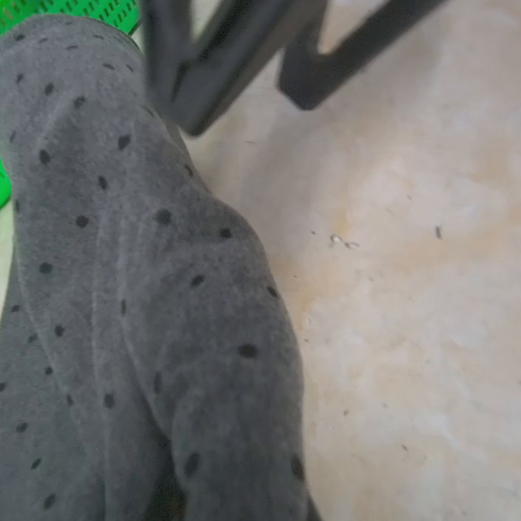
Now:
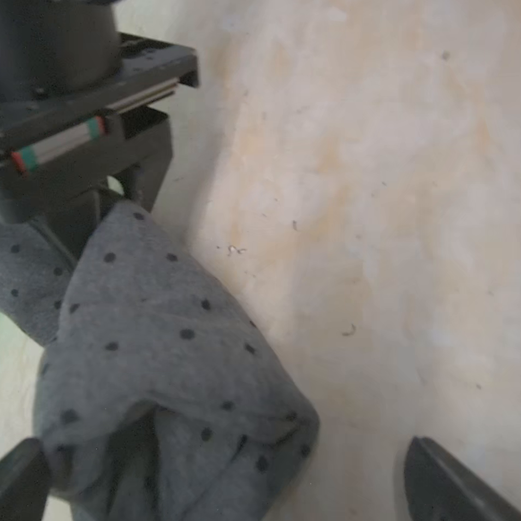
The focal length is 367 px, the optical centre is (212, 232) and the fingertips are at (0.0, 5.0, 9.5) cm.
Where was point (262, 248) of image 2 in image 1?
[386, 249]
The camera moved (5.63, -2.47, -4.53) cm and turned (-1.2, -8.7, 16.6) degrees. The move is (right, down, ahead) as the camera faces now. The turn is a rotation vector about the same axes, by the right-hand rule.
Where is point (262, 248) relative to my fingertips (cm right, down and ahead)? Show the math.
Match in image 1: (386, 249)
Lens distortion: small
Without the rotation = (386, 249) rotated by (1.2, 8.7, -16.6) degrees = (456, 179)
Shift in x = 456 − 262 = 194 px
Pixels from centre = 456 − 212 = 244 px
Depth = (focal length × move right − pixels from centre × move ahead) ÷ shift = (367 × 5.63 − 244 × (-4.53)) ÷ 194 = (2066.21 − (-1105.32)) ÷ 194 = 3171.53 ÷ 194 = 16.3 cm
Right of the camera = (x − centre x) × depth ÷ focal length = (262 − 212) × 16.3 ÷ 367 = 2.2 cm
Down from the camera = (y − centre y) × depth ÷ focal length = (248 − 232) × 16.3 ÷ 367 = 0.7 cm
Offset = (right, down, depth) − fingertips = (2.2, 0.7, 16.3) − (0.0, 5.0, 9.5) = (2.2, -4.3, 6.8) cm
Would closing now pinch that exact spot? no
